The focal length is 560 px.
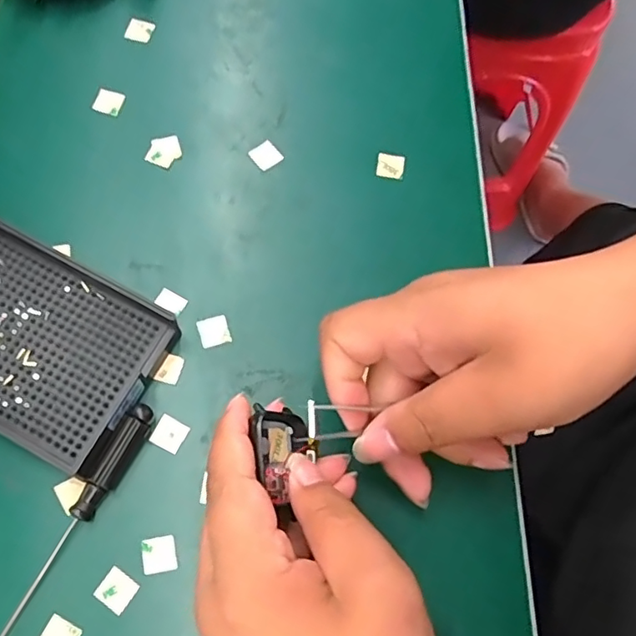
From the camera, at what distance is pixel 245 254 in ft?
1.023

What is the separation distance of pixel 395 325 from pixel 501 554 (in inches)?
5.24

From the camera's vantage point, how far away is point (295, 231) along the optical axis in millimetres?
325

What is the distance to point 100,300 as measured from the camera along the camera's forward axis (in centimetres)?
27.6

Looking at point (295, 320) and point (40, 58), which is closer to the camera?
point (295, 320)

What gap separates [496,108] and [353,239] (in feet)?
3.704

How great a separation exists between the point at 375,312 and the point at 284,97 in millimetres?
187

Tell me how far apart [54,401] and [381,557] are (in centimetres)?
16.6

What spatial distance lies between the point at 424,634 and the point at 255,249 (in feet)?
0.681

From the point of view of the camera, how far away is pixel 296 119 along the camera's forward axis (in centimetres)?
35.2

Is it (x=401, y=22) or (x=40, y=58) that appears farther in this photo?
(x=401, y=22)

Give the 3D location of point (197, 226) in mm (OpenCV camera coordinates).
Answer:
(-69, -51, 316)

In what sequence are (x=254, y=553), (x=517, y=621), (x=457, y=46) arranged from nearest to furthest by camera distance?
(x=254, y=553) → (x=517, y=621) → (x=457, y=46)

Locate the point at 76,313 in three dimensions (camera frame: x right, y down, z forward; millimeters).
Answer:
(-122, -2, 272)

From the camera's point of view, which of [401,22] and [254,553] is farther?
[401,22]

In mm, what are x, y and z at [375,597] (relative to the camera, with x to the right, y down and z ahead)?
(19, 95, 185)

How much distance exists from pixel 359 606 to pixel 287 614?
2.5 centimetres

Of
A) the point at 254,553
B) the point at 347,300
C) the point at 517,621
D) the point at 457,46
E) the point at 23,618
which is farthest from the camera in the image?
the point at 457,46

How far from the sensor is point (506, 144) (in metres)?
1.277

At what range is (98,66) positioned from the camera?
346 millimetres

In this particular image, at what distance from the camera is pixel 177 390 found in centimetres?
27.7

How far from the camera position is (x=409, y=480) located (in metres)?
0.253

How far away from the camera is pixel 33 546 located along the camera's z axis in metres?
0.239
